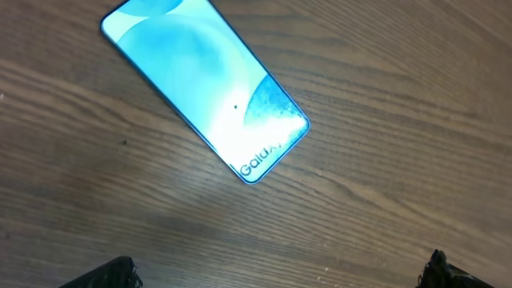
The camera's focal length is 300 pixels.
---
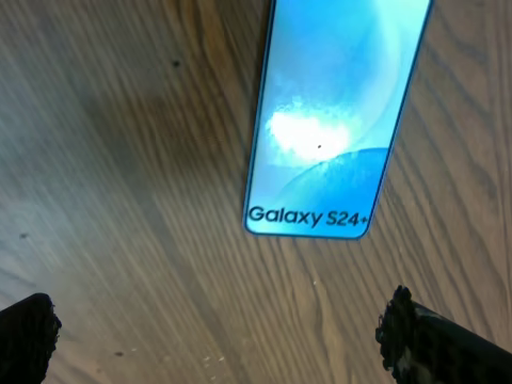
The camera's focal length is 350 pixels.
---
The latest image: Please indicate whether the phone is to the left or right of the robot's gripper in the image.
right
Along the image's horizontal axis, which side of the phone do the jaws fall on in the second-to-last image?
right
